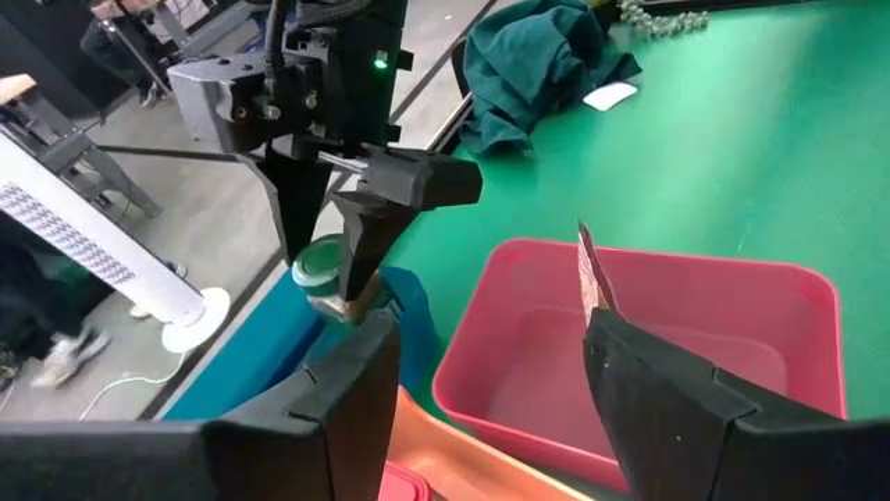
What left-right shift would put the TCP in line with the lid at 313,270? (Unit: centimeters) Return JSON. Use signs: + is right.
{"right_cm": -9.7}
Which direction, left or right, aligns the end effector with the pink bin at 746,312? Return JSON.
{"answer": "right"}
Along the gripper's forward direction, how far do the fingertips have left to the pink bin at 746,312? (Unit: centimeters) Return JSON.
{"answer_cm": 14.4}
